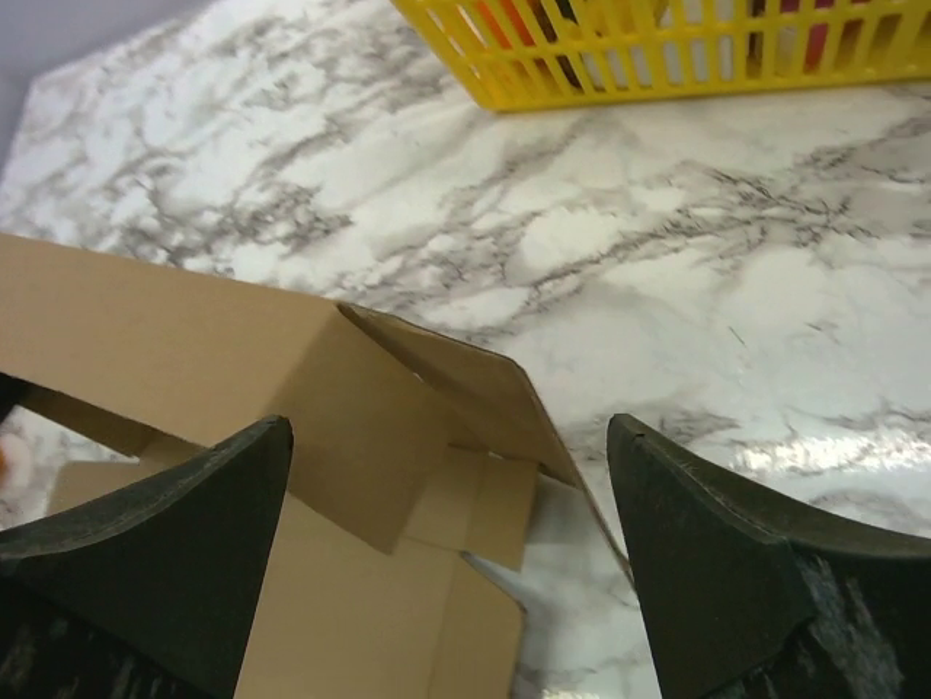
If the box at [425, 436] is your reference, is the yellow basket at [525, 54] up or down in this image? Up.
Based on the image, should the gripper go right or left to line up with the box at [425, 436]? Left.
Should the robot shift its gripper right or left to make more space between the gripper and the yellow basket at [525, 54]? Left.
